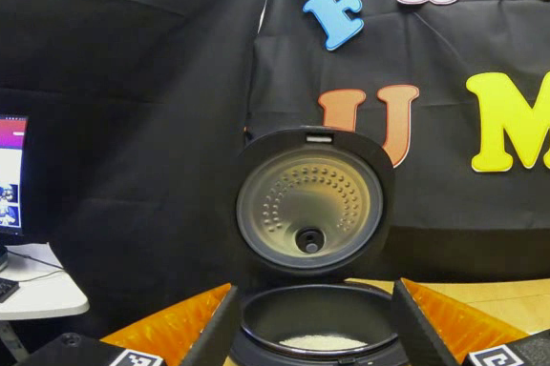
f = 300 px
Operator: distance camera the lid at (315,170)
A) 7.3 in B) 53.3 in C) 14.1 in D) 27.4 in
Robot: C
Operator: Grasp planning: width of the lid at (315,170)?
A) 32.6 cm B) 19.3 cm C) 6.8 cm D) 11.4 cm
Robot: B
